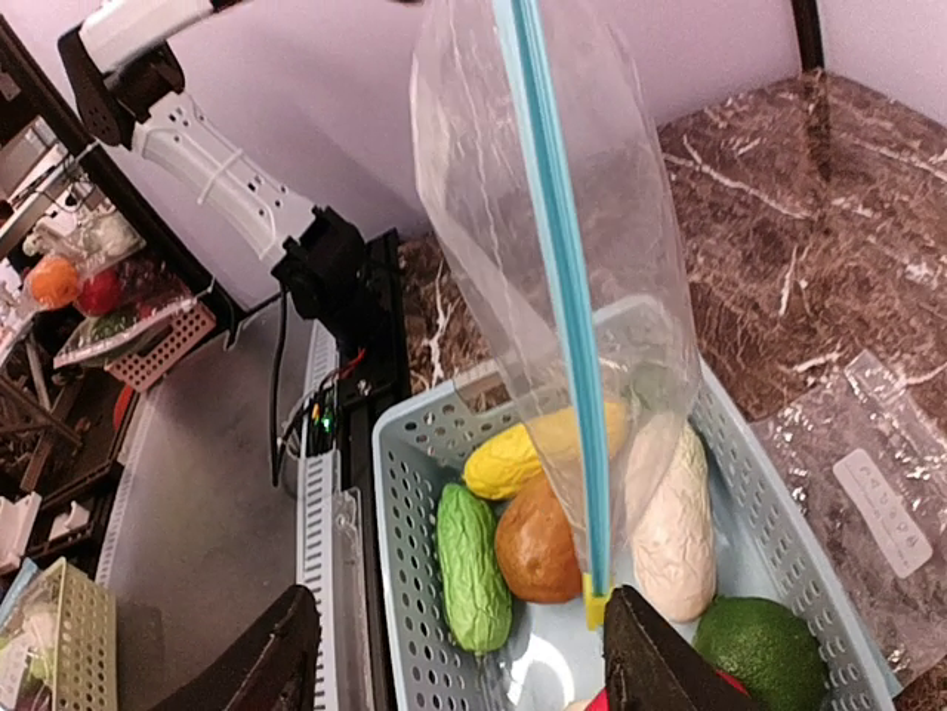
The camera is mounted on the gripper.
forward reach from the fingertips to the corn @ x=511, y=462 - 200 millimeters
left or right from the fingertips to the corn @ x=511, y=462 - Right
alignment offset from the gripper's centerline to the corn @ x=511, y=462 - Right 32 millimeters, down 114 millimeters
